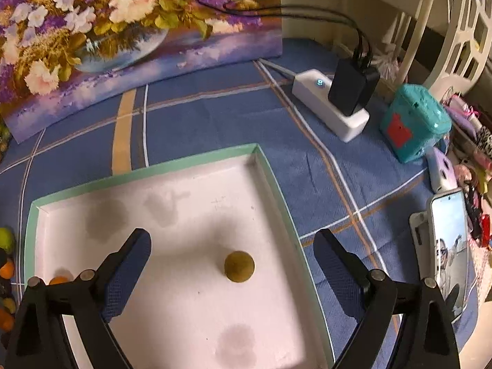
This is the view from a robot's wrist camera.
Operator: I need the width of the small brownish-green round fruit.
Robot: 2.5 cm
Operator: Any idea how far the green-rimmed white tray seen at column 149, row 171 is from the small brownish-green round fruit seen at column 239, row 266?
Robot: 12.4 cm
Operator: the depth at the green-rimmed white tray?
Robot: 20.0 cm
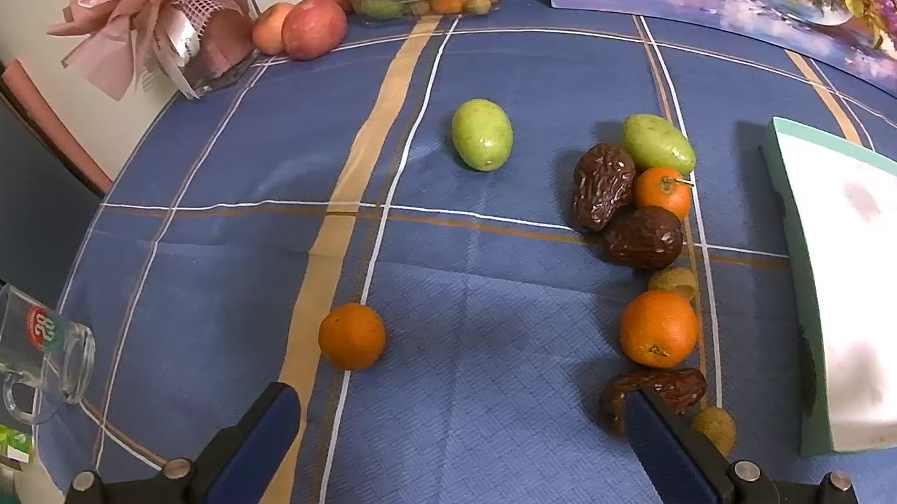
Operator: I need the width of the green fruit.
Robot: 3.9 cm
Operator: Any idea how far the green fruit seen at column 482, row 133 is from the lone orange seen at column 352, row 336?
Robot: 14.0 cm
Operator: the depth at the lone orange?
Robot: 18.5 cm
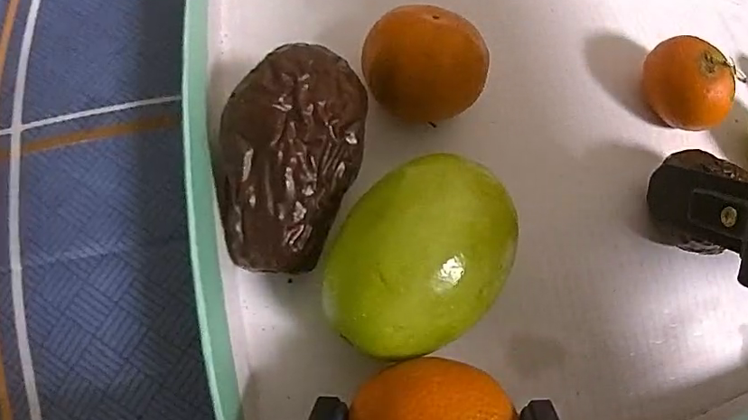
Operator: I need the width of the wrinkled dark avocado.
Robot: 3.5 cm
Operator: Any idea how far the white tray seen at column 200, row 173 is from the wrinkled dark avocado seen at column 291, row 160?
Robot: 2.1 cm
Operator: the depth at the green mango?
Robot: 11.4 cm
